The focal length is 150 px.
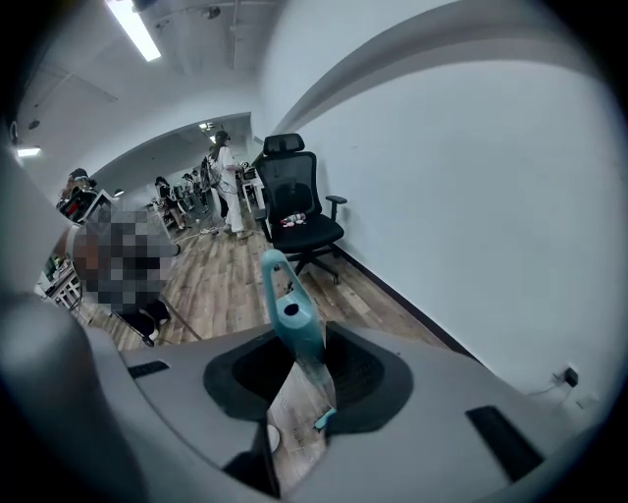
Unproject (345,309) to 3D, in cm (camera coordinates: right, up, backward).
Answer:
(23.5, -41.4, -97.8)

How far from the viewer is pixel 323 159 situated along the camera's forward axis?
1.25 metres

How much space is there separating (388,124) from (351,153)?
1.149 ft

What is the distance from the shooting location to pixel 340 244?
1.48 m

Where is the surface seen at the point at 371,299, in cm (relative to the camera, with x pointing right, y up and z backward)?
(43.8, -36.0, -102.4)

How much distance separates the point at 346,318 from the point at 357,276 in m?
0.43

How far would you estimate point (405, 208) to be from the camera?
2.317ft

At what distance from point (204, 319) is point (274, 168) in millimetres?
1381

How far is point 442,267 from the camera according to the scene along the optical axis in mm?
601

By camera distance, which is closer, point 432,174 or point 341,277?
point 432,174

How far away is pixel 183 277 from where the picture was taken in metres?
1.49

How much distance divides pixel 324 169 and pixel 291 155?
32.7 centimetres

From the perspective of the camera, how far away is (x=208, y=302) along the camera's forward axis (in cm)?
114.7

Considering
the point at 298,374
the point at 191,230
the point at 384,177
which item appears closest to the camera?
the point at 298,374

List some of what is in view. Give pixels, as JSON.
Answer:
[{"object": "teal handle", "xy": [290, 314]}]

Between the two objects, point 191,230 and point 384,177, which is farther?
point 191,230

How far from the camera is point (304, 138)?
4.563 feet

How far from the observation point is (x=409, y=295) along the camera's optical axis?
0.85 metres
